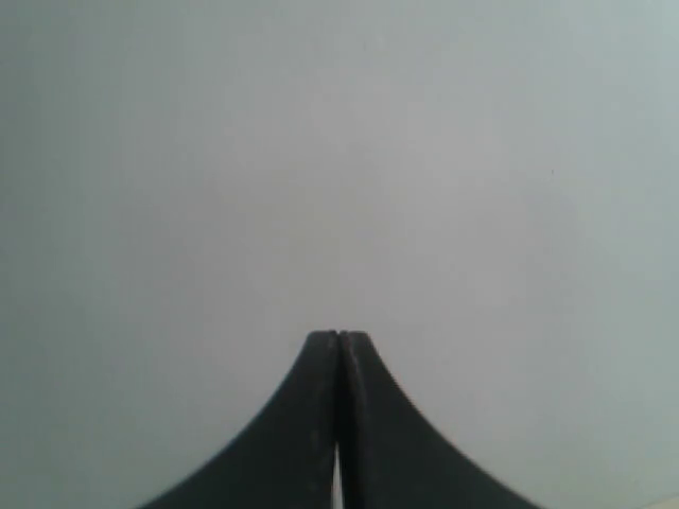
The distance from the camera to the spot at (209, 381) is 68.9 cm.
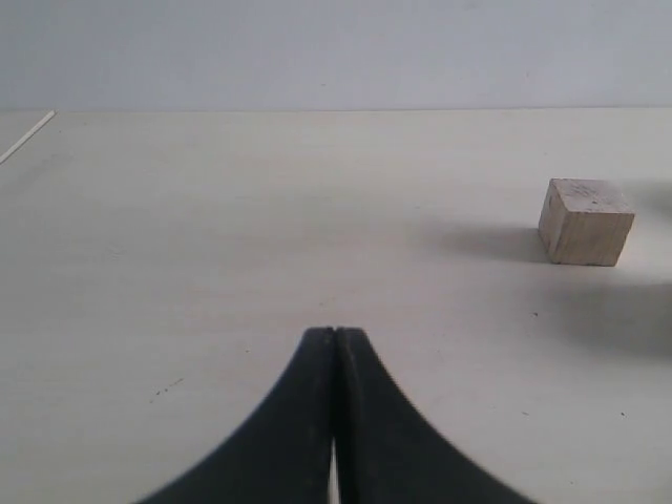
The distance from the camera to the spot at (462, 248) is 43.1 cm.
